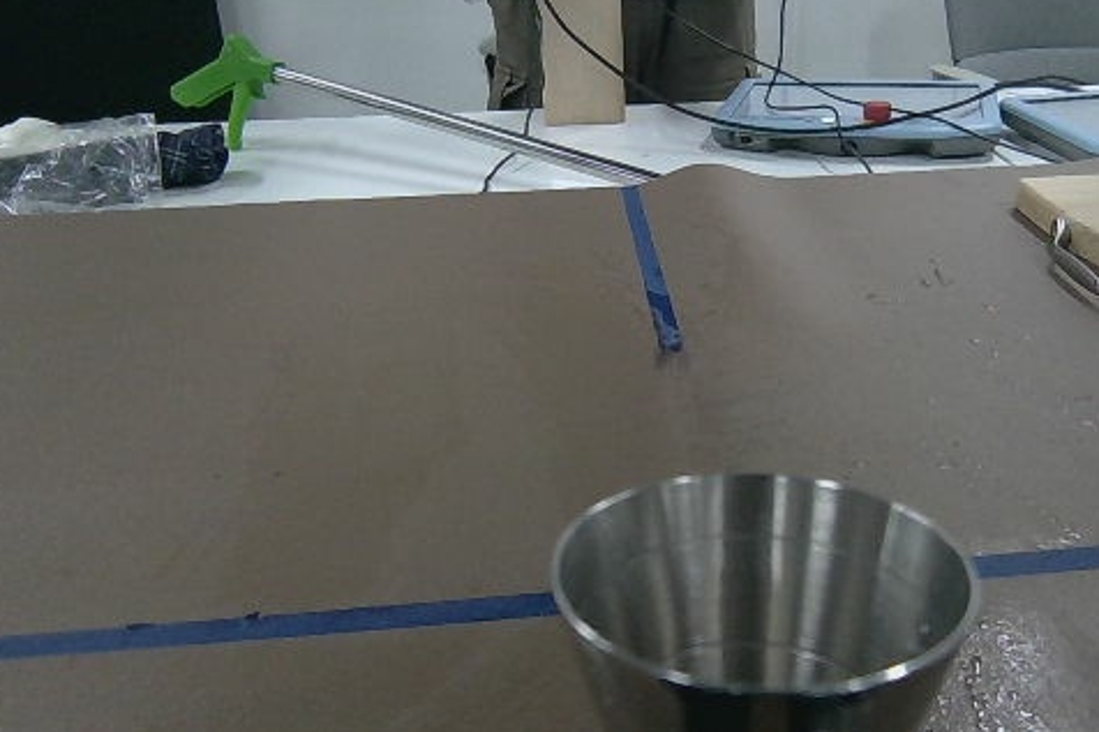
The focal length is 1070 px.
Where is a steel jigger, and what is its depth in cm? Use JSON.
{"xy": [772, 624], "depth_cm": 19.8}
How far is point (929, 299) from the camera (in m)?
0.495
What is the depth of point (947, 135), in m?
1.069
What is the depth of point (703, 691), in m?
0.150
